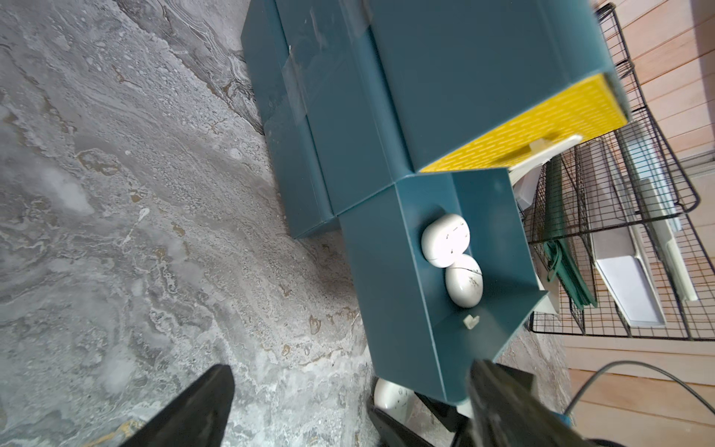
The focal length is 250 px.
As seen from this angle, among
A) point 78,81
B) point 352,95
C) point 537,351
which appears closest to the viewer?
point 352,95

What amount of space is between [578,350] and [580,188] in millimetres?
440

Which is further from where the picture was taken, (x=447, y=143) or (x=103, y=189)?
(x=103, y=189)

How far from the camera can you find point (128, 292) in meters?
0.165

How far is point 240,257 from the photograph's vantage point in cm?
21.2

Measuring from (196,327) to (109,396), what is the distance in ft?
0.173

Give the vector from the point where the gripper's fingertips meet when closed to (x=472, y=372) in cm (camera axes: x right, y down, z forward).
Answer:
(4.7, 0.2, 0.2)

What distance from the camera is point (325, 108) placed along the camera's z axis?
0.561 feet

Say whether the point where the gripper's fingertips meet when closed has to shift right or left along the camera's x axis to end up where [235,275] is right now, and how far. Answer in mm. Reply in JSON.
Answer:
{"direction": "left", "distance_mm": 95}

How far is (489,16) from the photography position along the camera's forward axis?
9.4 centimetres

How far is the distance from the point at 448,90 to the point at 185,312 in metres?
0.210

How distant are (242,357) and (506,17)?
24.1 centimetres

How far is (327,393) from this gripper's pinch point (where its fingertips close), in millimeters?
162

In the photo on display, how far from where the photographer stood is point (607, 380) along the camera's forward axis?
58.7cm

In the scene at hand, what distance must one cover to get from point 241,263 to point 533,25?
219 mm

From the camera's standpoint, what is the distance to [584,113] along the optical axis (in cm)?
11.3

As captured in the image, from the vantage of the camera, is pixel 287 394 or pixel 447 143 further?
pixel 287 394

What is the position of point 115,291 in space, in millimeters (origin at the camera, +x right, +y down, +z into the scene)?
(-152, 38, 161)

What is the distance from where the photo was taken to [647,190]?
366mm

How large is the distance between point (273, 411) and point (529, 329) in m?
0.518

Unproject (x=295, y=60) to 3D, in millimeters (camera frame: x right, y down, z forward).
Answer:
(-42, -118, 187)

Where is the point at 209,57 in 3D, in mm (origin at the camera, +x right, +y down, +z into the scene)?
(-134, -152, 237)

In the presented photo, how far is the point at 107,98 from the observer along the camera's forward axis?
0.183 metres

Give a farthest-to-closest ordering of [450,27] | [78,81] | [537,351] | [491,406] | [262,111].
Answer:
[537,351], [262,111], [78,81], [450,27], [491,406]

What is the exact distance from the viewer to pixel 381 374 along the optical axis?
0.580ft

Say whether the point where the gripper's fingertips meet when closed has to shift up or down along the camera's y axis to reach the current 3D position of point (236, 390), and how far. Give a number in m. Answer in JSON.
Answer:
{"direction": "down", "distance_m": 0.063}

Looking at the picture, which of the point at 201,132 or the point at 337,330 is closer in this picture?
the point at 201,132
